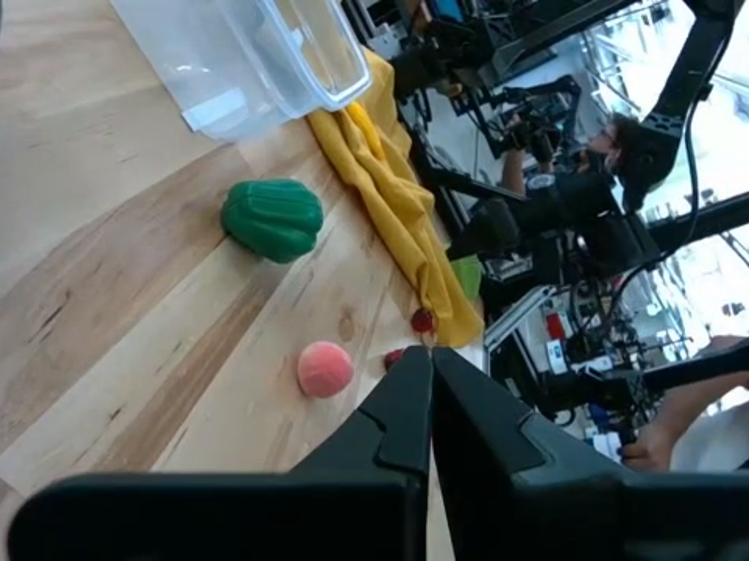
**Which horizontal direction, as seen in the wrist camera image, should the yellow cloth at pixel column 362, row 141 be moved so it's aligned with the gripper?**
Right.

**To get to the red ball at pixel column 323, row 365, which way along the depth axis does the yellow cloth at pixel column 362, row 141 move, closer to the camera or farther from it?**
Closer.

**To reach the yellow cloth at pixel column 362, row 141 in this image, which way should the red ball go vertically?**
Up.

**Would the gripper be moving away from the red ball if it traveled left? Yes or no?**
No.

